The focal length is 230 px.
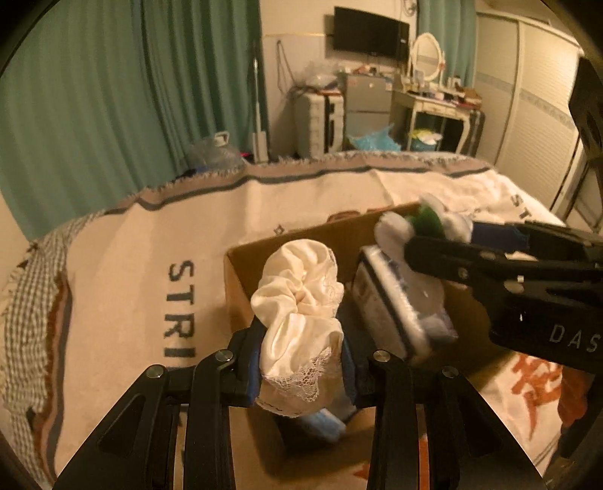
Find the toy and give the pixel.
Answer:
(426, 220)

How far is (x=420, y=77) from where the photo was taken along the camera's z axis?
145.2 centimetres

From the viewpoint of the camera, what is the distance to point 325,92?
1.315 meters

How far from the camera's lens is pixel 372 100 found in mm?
1400

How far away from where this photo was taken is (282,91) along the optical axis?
1.564 metres

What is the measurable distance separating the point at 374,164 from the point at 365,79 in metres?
1.382

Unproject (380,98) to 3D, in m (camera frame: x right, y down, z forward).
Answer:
(0.615, -1.169, 1.394)

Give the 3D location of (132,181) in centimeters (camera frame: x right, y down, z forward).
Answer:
(-96.8, -42.2, 105.4)

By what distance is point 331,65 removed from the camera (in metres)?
1.383

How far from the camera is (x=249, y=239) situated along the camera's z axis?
310mm

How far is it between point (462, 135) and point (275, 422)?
2.566 m

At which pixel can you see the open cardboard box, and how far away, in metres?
(241, 271), 0.212 metres

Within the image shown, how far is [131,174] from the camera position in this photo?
1036 millimetres

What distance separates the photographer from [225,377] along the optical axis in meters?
0.070

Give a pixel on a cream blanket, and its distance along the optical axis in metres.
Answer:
[143, 264], 0.298 metres

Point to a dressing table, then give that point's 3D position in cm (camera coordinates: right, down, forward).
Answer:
[433, 105], at (112.8, -123.1, 140.3)

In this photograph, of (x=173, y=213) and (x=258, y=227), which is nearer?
(x=258, y=227)

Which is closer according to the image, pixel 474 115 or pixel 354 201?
pixel 354 201

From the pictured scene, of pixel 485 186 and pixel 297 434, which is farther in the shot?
pixel 485 186

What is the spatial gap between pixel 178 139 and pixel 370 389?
7.048 feet

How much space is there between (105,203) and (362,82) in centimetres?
175.7
